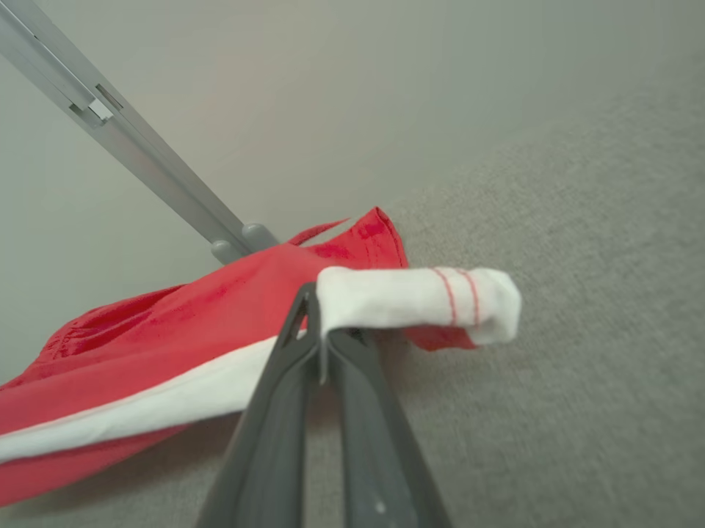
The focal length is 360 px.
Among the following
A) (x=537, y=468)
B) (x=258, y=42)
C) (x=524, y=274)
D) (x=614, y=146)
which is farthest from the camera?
(x=258, y=42)

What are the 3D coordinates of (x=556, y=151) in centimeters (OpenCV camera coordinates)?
(10.9, -6.1, 20.7)

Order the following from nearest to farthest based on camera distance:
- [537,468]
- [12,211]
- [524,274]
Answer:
[537,468]
[524,274]
[12,211]

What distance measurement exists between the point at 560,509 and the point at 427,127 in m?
0.455

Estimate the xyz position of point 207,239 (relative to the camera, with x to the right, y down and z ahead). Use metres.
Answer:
(-0.239, -0.040, 0.575)

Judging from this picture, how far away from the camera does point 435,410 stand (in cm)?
13.5

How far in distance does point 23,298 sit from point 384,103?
0.737 metres

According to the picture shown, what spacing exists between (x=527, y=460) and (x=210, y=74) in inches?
18.00

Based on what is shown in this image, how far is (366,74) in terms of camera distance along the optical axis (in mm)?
428

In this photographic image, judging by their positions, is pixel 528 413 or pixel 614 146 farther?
pixel 614 146

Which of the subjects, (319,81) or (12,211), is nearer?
(319,81)

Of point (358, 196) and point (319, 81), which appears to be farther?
point (358, 196)

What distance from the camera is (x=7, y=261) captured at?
1.803ft

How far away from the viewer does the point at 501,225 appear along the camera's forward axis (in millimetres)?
184

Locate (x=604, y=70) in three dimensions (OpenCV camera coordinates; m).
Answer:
(0.303, -0.234, 0.461)

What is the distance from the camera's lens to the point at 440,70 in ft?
1.429

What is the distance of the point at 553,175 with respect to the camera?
19.4 cm

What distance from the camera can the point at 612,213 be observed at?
0.161 metres

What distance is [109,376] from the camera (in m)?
0.125

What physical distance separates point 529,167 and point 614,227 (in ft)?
0.210

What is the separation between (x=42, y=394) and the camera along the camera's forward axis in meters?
0.124

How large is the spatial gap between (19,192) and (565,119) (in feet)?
2.152

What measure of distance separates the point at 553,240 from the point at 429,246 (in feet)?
0.180
